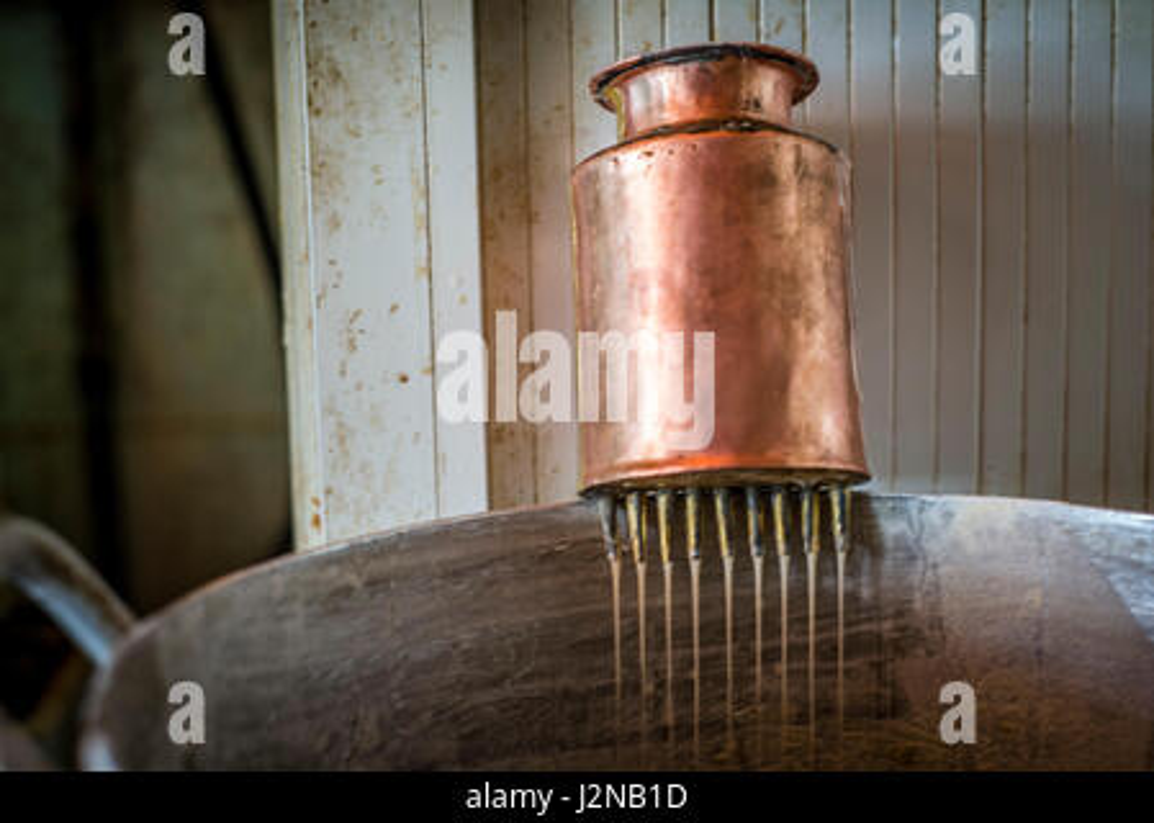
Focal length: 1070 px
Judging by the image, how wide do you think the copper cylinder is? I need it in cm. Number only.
13.1
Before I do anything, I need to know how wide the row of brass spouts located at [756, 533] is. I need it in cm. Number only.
12.6
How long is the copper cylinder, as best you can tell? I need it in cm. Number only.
21.1
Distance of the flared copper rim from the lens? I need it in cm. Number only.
52.0
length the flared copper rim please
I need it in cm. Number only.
11.4
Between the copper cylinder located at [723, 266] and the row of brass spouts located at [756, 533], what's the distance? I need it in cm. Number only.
15.3
